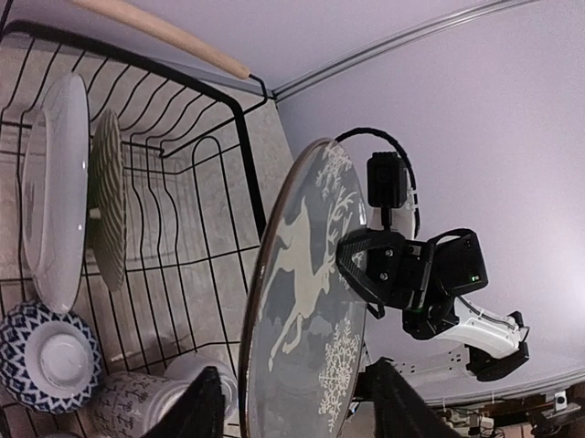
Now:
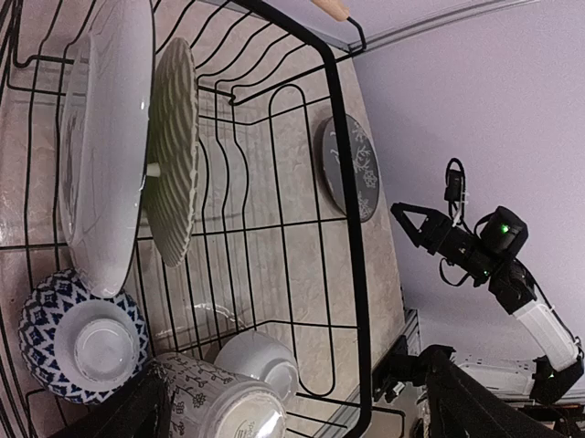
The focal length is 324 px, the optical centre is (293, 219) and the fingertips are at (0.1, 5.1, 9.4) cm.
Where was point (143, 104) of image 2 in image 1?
[84, 164]
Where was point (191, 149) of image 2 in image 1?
[121, 196]
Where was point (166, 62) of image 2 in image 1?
[101, 129]
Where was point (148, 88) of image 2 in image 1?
[86, 151]
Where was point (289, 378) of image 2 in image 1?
[228, 389]
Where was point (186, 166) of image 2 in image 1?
[119, 209]
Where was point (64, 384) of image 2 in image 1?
[33, 392]
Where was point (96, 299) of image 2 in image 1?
[56, 320]
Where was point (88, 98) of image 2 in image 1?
[47, 158]
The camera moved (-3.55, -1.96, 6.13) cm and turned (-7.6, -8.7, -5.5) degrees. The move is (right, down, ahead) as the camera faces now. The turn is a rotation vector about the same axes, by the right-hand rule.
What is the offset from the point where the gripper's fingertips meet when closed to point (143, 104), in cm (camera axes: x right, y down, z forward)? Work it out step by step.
Match in image 1: (84, 164)
Lens distortion: too large to triangulate
Depth: about 11.2 cm
Right of the camera: about -5.9 cm
Down from the camera: about -4.5 cm
From the fingertips = (right, down, depth) - fingertips = (-5.9, -4.5, 11.2) - (0.1, 5.1, 9.4) = (-6.0, -9.6, 1.8) cm
Between the fingers? no
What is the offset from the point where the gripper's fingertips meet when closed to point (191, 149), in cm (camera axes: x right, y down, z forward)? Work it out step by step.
Match in image 1: (121, 196)
Lens distortion: too large to triangulate
Depth: about 16.5 cm
Right of the camera: about -5.5 cm
Down from the camera: about -3.8 cm
From the fingertips = (right, down, depth) - fingertips = (-5.5, -3.8, 16.5) - (0.1, 5.1, 9.4) = (-5.6, -8.9, 7.1) cm
Between the fingers? no
